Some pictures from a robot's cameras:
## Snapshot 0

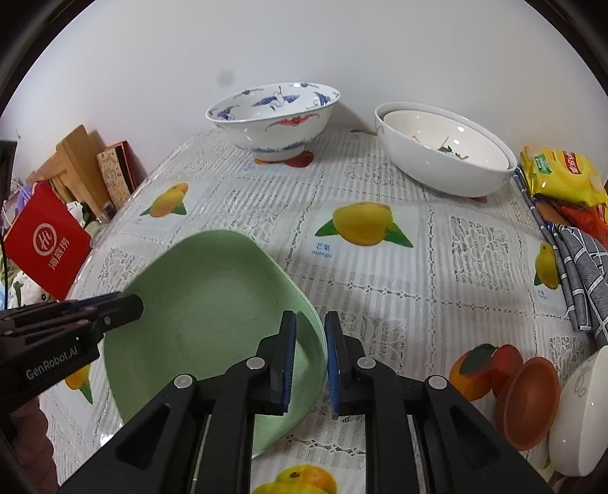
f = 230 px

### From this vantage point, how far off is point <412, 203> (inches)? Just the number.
9.0

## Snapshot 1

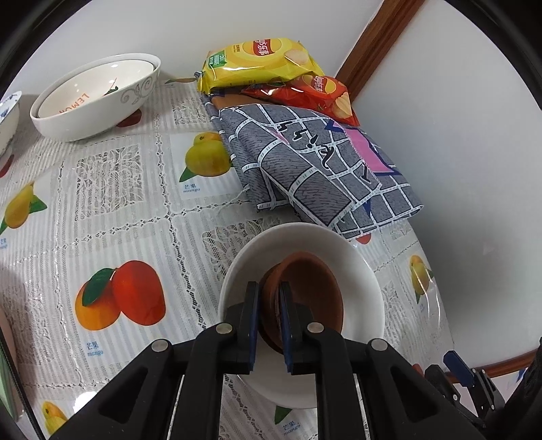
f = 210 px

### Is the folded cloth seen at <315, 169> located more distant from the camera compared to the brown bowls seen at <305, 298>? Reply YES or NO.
YES

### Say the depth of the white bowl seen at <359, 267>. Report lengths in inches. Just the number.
6.0

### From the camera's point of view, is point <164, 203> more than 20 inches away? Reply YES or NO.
NO

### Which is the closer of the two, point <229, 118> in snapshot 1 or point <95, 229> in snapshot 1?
point <95, 229> in snapshot 1

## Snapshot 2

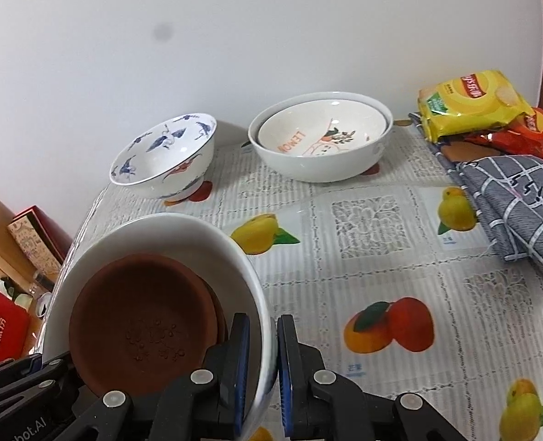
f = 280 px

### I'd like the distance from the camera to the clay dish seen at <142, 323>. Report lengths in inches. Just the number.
4.9

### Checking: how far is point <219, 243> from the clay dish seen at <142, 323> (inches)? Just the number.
2.3

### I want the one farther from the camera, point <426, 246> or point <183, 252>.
point <426, 246>

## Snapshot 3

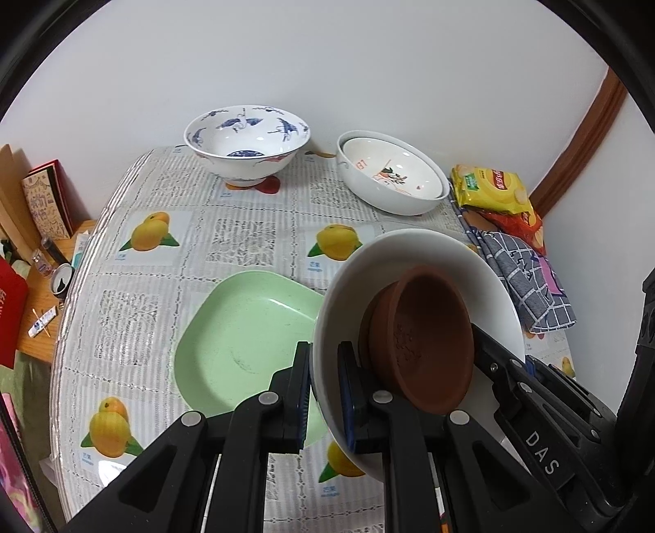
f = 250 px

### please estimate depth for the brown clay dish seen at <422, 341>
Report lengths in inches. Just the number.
5.3

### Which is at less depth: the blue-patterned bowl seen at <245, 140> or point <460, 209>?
blue-patterned bowl seen at <245, 140>

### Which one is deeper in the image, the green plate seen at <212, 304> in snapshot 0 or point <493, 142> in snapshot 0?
point <493, 142> in snapshot 0

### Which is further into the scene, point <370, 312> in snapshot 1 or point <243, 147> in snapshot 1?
point <243, 147> in snapshot 1

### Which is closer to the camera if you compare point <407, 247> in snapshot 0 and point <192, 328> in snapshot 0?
point <192, 328> in snapshot 0

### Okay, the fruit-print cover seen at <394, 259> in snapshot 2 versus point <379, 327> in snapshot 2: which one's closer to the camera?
point <379, 327> in snapshot 2

